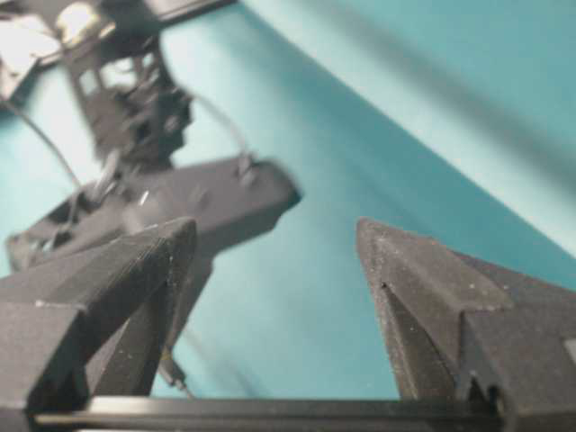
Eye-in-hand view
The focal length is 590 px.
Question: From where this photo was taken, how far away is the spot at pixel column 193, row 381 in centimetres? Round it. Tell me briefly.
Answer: Maybe 43 centimeters.

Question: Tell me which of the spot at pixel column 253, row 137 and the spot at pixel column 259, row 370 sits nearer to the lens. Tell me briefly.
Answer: The spot at pixel column 259, row 370.

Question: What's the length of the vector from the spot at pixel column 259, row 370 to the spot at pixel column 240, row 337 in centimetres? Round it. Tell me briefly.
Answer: roughly 3 centimeters

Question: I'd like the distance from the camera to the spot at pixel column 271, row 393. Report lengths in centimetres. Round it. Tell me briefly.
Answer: About 42 centimeters from the camera.

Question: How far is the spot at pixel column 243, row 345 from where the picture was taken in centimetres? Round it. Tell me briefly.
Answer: 44 centimeters or so.

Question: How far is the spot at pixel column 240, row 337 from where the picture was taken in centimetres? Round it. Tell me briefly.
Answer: I'd estimate 44 centimeters.

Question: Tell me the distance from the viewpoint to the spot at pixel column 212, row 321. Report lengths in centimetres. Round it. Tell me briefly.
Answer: 45 centimeters, roughly.

